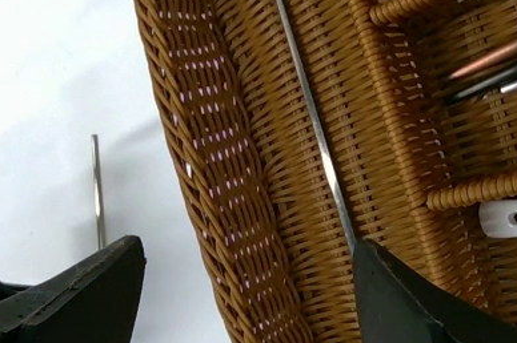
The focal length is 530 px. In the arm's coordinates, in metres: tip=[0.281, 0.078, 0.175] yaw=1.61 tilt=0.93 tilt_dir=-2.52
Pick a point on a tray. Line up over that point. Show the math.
Tray: pixel (189, 120)
Spot straight below the gripper: (435, 186)
Gap right in the image ≈ -0.122 m
Gap up in the image ≈ 0.033 m
Image right, in the arm's axes = (cos(yaw), sin(yaw)) = (cos(1.61), sin(1.61)) = (-0.039, 0.999)
Image up, in the arm's axes = (-sin(yaw), cos(yaw)) = (-0.999, -0.039)
Move = gap right × image right + gap up × image up = -0.122 × (-0.039, 0.999) + 0.033 × (-0.999, -0.039) = (-0.028, -0.123) m
Target = tip + move = (0.281, 0.078) + (-0.028, -0.123) = (0.253, -0.045) m
Length of the move = √((-0.028)² + (-0.123)²) = 0.126 m
Lined up before the move (within 0.02 m)? 0.126 ≥ 0.02, so no
